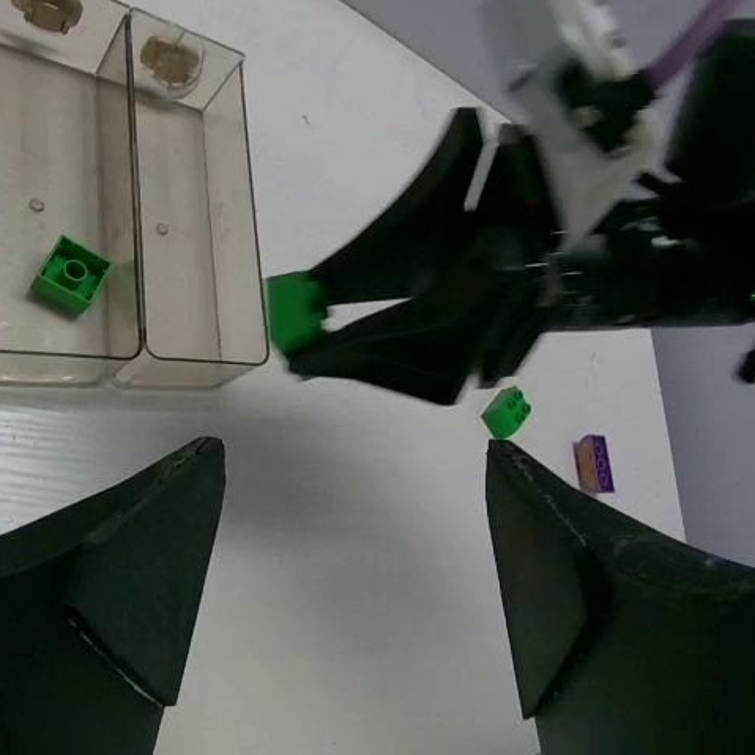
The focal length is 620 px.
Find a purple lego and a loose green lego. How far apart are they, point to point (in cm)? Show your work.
Purple lego: at (591, 464), depth ≈ 66.2 cm
Loose green lego: at (506, 413), depth ≈ 59.1 cm
Gap across the image ≈ 12.1 cm
Depth gap = 66.2 - 59.1 = 7.1 cm
Straight-line distance = √(gap across the image² + depth gap²) = √(12.1² + 7.1²) = 14.0 cm
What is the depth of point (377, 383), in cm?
29.0
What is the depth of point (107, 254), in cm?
39.8
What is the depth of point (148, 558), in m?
0.102
